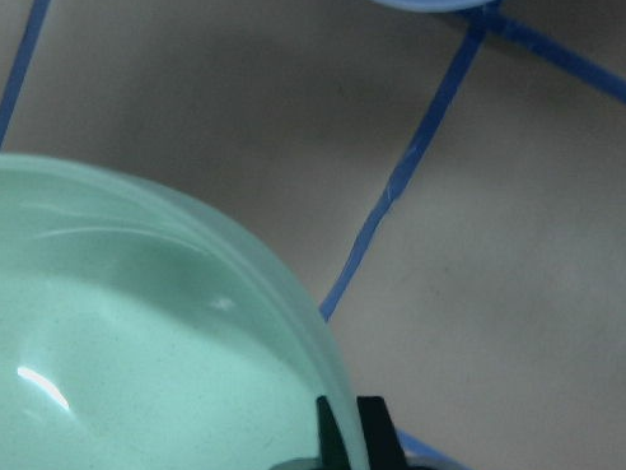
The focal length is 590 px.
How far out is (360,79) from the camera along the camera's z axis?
33.2 cm

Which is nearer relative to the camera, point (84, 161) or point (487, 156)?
point (487, 156)

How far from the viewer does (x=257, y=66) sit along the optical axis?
13.30 inches

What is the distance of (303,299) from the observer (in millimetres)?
176

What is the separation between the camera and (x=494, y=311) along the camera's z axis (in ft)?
1.157

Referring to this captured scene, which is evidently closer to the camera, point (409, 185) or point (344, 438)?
point (344, 438)

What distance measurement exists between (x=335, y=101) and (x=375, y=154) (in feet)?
0.127

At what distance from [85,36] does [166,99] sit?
6.1 cm

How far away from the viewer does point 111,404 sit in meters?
0.191

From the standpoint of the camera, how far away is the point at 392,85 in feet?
1.083

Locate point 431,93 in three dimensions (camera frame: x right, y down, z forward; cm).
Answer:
(6.6, -7.9, 32.8)

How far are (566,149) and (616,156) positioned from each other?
0.026 m

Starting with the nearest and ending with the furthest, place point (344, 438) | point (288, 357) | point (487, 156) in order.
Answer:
point (344, 438), point (288, 357), point (487, 156)

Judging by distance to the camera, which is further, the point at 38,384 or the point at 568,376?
the point at 568,376

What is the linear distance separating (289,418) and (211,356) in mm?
30

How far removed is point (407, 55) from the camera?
0.325 meters

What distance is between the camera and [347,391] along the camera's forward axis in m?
0.158

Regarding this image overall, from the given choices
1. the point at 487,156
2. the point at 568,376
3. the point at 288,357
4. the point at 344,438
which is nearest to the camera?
the point at 344,438

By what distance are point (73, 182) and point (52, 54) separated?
22.6 centimetres

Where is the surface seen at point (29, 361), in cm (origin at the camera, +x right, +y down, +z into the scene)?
(-9.2, 4.1, 19.1)

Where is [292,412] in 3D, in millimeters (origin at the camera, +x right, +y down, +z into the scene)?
(-6, 52, 176)

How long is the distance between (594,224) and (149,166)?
263 mm

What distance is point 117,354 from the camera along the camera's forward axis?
0.189 meters
